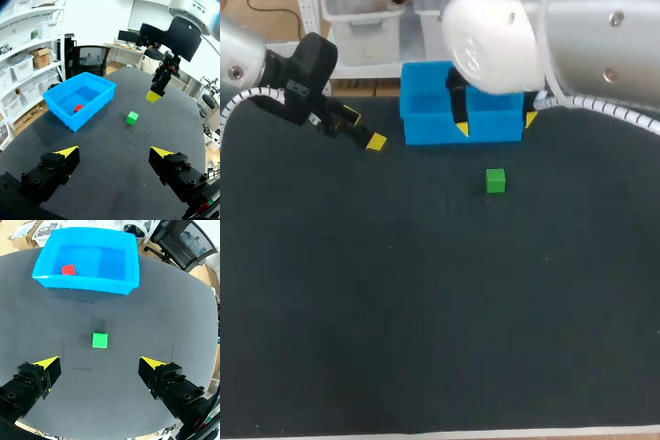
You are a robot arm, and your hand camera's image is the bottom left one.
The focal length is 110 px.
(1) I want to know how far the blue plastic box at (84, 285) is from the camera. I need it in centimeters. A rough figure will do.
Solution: The blue plastic box at (84, 285) lies at roughly 23 cm from the camera.
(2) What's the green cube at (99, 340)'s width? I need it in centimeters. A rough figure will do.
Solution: The green cube at (99, 340) has a width of 3 cm.
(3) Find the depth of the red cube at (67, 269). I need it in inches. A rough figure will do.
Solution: The red cube at (67, 269) is at a depth of 9 in.
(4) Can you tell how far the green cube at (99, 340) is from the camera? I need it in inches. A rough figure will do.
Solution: The green cube at (99, 340) is at a depth of 9 in.
